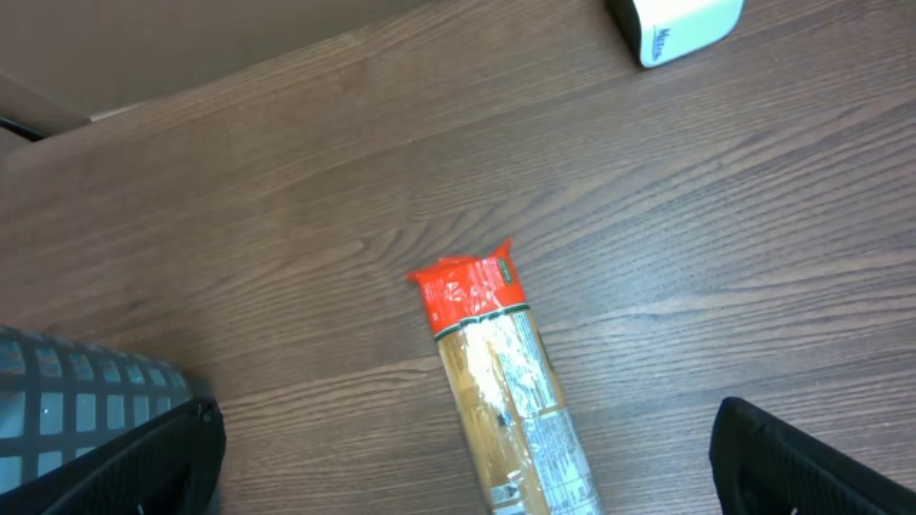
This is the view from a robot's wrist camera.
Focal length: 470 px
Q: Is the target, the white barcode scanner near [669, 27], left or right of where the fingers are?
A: Right.
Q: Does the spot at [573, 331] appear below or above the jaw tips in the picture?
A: Above.
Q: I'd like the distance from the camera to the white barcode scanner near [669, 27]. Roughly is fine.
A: 39 cm.
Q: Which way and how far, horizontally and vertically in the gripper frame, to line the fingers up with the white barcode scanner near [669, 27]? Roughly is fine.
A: Right: 18 cm / up: 8 cm.
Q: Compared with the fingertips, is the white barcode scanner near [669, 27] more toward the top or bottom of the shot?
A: Top.
